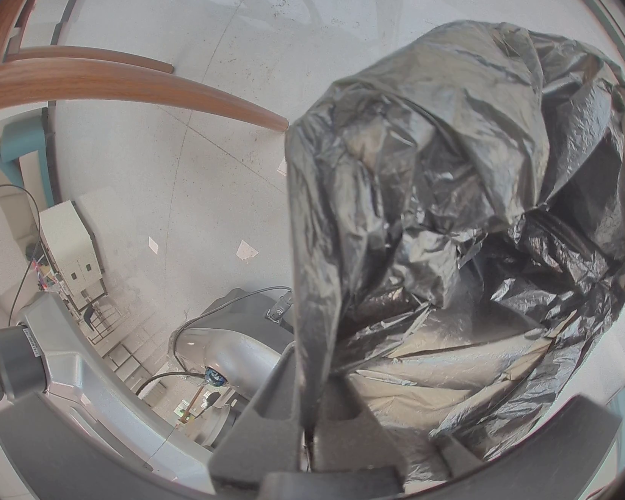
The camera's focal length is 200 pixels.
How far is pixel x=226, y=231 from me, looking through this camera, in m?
It's 0.490 m away.
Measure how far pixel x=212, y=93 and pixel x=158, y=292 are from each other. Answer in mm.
About 1073 mm, straight-line.
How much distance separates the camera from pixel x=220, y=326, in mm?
About 327 mm from the camera.
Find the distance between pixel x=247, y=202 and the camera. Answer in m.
It's roughly 0.429 m from the lens.
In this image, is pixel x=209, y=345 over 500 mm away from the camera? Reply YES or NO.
NO
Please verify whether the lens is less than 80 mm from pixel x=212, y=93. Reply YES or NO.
NO
